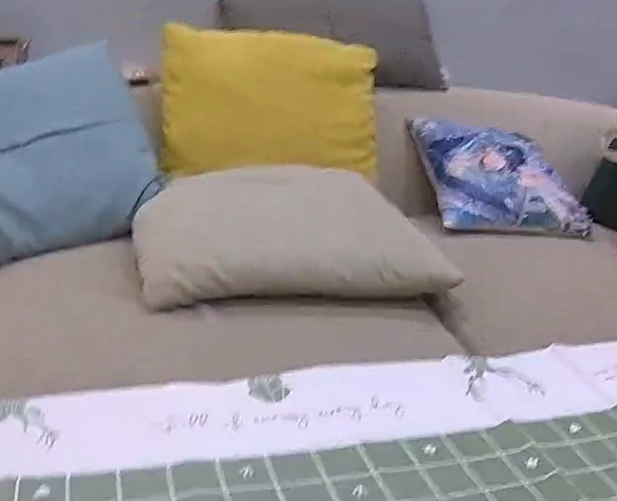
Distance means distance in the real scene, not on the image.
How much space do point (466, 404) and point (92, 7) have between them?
1.174m

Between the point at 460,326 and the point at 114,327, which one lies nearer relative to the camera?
the point at 114,327

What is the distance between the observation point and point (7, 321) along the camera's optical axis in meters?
0.856

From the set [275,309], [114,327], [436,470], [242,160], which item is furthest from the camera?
[242,160]

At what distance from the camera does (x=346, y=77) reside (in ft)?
4.395

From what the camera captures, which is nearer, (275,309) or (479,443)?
(479,443)

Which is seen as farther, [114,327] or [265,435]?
[114,327]

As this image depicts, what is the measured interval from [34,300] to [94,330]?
0.481 ft

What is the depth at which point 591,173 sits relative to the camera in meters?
1.554

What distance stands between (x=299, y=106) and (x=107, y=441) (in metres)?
0.841

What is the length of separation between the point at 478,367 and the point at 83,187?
2.346 feet

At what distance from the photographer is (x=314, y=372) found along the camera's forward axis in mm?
773

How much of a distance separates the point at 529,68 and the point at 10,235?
134.3 cm

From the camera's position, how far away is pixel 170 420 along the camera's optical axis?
25.98 inches

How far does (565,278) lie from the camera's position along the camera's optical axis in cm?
109.2

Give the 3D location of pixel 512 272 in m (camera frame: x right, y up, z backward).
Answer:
(0.341, -0.026, -1.097)

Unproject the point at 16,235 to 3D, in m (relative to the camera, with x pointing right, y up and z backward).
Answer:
(-0.483, 0.038, -1.061)

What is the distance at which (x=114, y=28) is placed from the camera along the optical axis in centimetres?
142.2

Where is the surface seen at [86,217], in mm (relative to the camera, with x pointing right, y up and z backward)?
(-376, 64, -1116)

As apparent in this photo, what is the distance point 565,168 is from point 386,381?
3.325 ft

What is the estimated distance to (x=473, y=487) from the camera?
580 millimetres

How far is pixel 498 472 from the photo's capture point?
0.606 metres

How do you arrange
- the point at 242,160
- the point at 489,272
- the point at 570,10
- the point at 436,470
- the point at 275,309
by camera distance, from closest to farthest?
the point at 436,470, the point at 275,309, the point at 489,272, the point at 242,160, the point at 570,10
